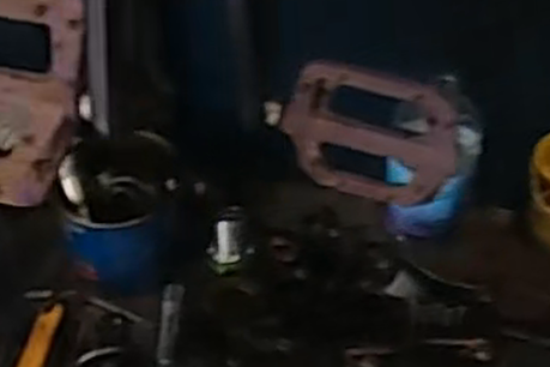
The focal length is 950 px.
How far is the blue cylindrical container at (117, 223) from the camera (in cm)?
75.8
